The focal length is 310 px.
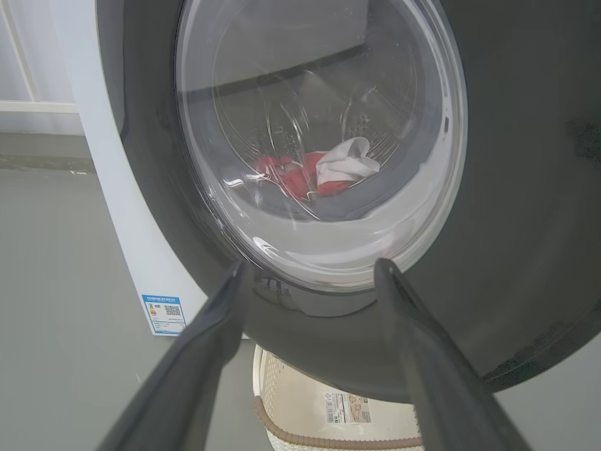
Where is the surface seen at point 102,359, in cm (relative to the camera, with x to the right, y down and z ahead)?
(-39.8, 27.0, 59.9)

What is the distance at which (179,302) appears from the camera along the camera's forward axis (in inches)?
22.43

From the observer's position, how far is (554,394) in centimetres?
56.7

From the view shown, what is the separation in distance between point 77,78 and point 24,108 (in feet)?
3.860

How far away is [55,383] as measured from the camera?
550 millimetres

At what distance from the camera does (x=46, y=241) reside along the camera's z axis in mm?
917

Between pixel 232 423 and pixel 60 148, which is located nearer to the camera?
pixel 232 423

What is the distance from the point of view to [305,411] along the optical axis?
52.9cm

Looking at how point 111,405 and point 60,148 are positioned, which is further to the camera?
point 60,148

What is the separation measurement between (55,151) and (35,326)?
850mm

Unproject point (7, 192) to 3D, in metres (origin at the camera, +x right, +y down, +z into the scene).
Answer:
(-1.132, -0.129, 1.170)

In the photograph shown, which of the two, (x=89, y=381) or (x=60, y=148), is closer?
(x=89, y=381)

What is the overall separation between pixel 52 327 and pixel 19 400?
0.167 meters

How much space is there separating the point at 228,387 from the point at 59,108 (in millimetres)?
1261

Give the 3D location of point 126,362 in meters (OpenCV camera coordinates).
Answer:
(-0.350, 0.276, 0.596)

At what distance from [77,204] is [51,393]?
771mm

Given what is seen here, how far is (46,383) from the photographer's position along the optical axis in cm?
54.9

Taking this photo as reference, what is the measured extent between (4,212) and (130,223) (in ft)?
3.139

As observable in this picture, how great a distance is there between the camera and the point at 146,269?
0.527 metres

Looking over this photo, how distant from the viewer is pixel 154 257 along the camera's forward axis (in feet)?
1.674

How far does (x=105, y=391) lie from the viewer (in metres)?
0.543
